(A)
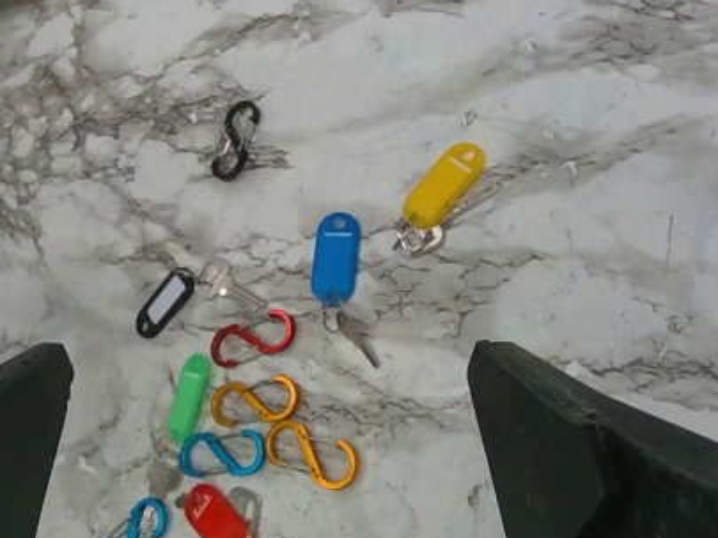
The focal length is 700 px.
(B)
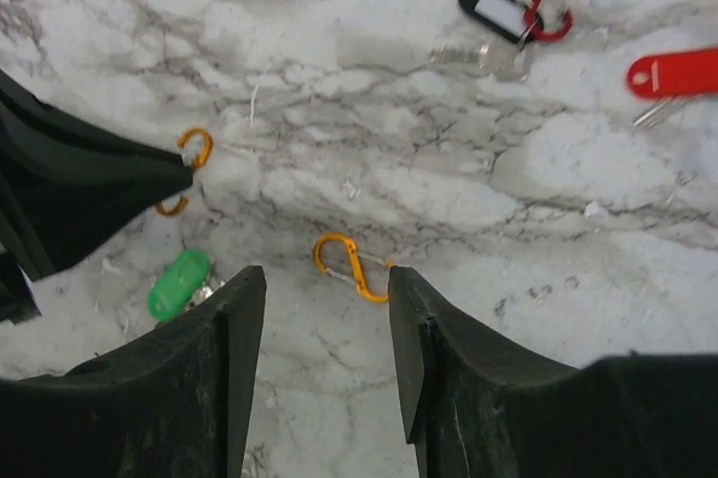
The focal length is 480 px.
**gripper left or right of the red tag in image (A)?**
right

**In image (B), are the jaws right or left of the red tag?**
left

